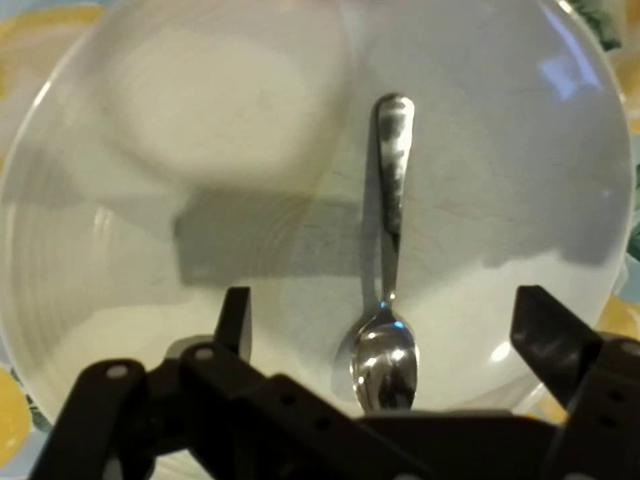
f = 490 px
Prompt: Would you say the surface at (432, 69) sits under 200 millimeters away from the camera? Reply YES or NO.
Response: YES

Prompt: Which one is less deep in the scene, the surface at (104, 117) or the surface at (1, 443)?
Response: the surface at (104, 117)

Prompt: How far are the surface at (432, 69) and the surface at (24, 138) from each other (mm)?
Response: 122 millimeters

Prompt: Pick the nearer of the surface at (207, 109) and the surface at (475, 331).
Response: the surface at (207, 109)

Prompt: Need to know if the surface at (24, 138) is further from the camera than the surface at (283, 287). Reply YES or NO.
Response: NO

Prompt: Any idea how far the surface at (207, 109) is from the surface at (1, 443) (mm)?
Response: 161 millimeters

